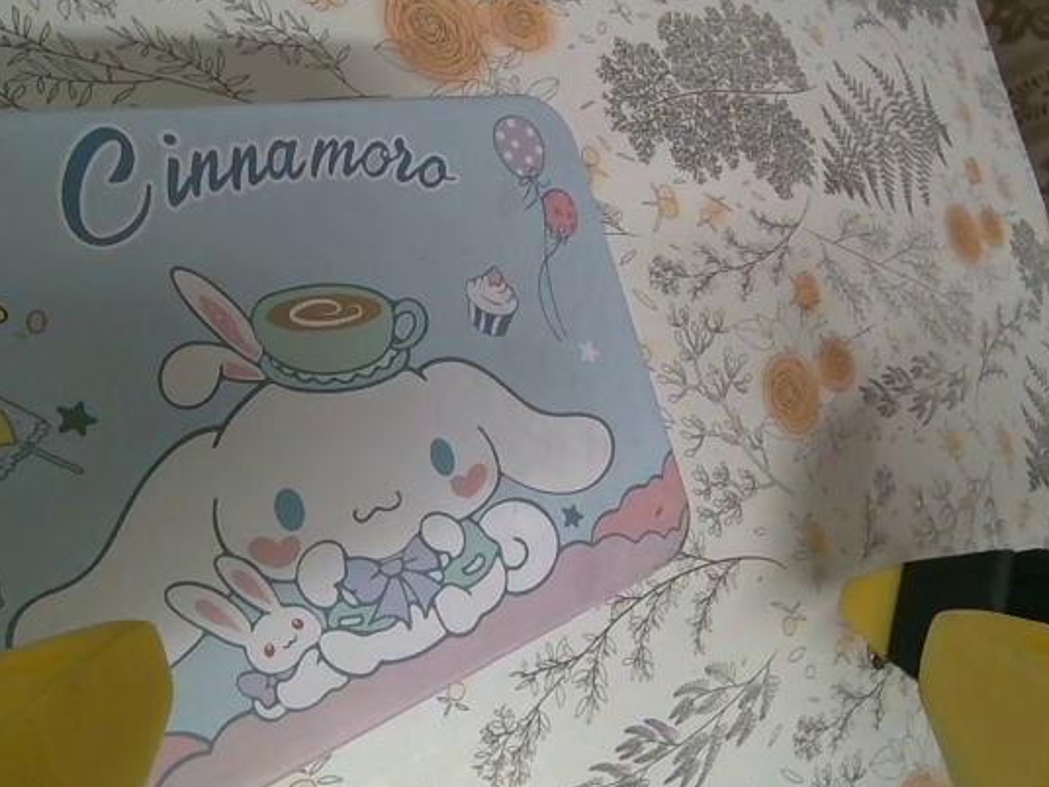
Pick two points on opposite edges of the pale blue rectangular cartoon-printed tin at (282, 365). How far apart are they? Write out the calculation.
Physical size ≈ 13.0 cm
Endpoints: (272, 106), (299, 763)
Size in the image = sqrt((299 - 272)^2 + (763 - 106)^2) = 658 px
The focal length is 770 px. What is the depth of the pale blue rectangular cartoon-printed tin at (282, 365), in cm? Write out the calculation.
Depth = focal length * physical size / size in the image = 770 * 13.0 / 658 = 15.2 cm
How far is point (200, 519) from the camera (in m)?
0.14
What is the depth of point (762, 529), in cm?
32.5
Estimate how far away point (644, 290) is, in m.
0.31
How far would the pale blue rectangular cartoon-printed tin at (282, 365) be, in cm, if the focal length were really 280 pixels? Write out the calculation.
Depth = focal length * physical size / size in the image = 280 * 13.0 / 658 = 5.5 cm
